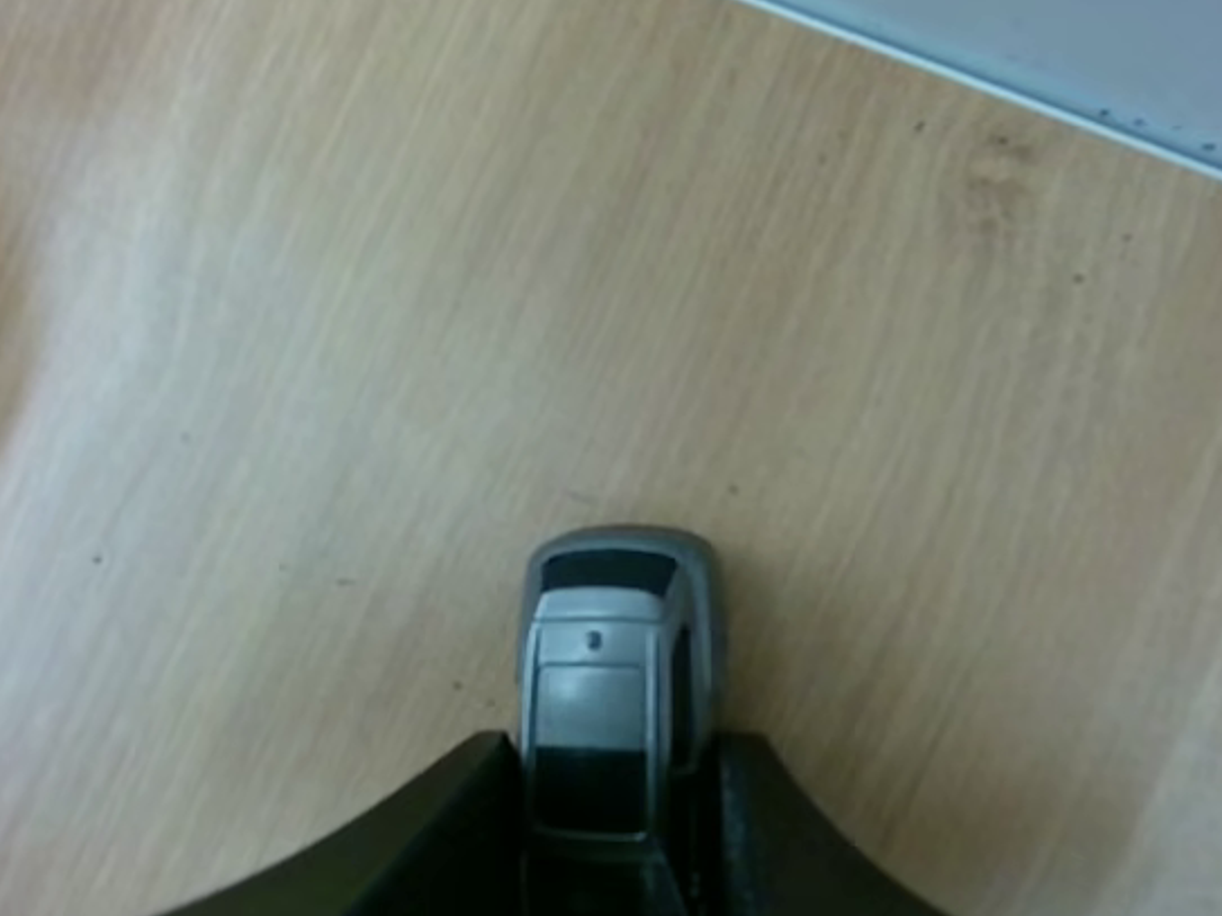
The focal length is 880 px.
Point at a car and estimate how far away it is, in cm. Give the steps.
Pixel: (624, 613)
Endpoints: (526, 788), (703, 793)
Span in the image = √((703 - 526)² + (793 - 788)²) = 177 px
Real span ≈ 2.1 cm
Distance = focal length · real span / span in the image = 880 · 2.1 / 177 = 10.4 cm
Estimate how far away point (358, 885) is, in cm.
7.3
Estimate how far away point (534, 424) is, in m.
0.12
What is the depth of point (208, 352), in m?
0.13
